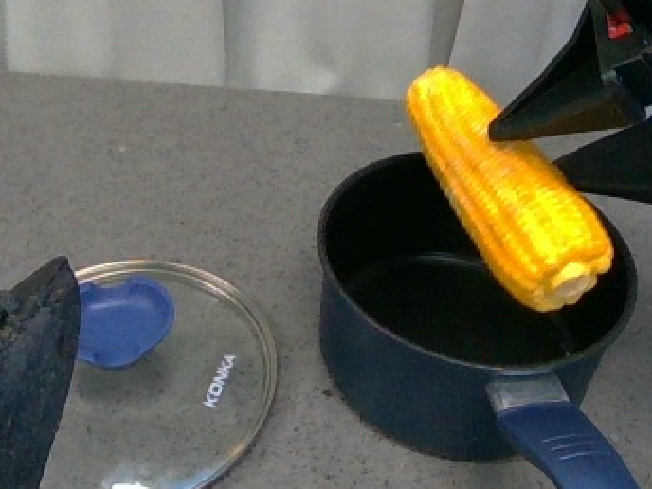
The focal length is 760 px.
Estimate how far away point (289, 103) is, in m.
0.69
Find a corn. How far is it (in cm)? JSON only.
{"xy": [541, 239], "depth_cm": 30.1}
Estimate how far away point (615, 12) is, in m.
0.28
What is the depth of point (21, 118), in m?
0.65
